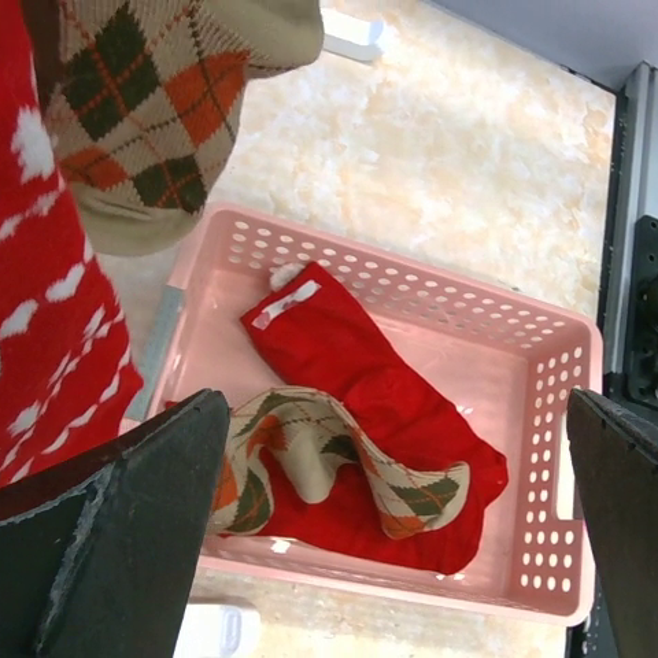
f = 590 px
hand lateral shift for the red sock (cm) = left: 5.5
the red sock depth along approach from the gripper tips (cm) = 19.0
